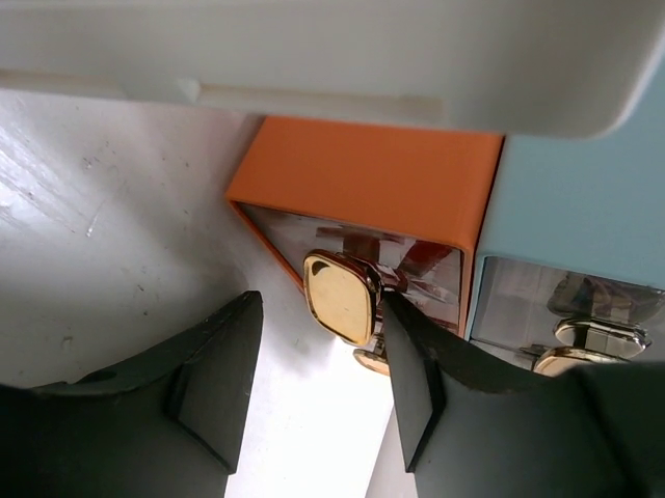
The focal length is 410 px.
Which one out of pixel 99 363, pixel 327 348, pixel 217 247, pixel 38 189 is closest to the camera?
pixel 38 189

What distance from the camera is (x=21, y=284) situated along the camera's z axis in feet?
0.250

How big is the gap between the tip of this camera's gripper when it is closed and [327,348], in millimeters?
105

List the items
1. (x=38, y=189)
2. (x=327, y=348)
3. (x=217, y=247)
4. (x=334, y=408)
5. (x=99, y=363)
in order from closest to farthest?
(x=38, y=189) → (x=99, y=363) → (x=217, y=247) → (x=327, y=348) → (x=334, y=408)

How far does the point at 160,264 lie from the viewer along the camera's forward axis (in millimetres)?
107

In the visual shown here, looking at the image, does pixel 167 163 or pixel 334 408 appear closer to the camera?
pixel 167 163

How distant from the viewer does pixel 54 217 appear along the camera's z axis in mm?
79

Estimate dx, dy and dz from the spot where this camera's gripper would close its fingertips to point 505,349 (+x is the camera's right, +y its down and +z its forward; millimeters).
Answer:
(71, 20, 6)

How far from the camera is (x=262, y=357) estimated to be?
17.2 centimetres

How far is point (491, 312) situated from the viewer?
0.412 ft

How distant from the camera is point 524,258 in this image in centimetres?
8.9

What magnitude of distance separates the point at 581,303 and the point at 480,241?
3.1cm

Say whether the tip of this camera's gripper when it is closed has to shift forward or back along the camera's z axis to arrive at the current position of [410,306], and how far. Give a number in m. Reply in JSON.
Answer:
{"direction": "back", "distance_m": 0.027}

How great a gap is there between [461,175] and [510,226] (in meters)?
0.017

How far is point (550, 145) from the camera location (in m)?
0.098

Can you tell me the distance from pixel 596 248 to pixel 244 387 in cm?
9.7

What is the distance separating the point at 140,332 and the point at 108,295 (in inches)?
0.64

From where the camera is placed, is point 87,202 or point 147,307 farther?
point 147,307

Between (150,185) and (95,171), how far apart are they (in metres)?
0.015

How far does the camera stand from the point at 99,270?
0.091 m

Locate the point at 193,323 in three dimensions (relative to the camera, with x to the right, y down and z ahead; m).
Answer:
(-0.044, 0.021, 0.125)

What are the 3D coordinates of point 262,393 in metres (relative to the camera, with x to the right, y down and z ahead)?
(-0.032, 0.062, 0.179)

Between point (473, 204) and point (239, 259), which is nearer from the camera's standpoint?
point (473, 204)

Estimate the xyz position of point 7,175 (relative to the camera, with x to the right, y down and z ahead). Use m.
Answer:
(-0.057, -0.014, 0.070)

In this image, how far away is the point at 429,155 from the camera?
10.4cm

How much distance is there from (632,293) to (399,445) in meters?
0.486

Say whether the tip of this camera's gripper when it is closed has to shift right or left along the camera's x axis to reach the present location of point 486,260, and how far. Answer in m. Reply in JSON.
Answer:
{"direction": "right", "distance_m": 0.042}
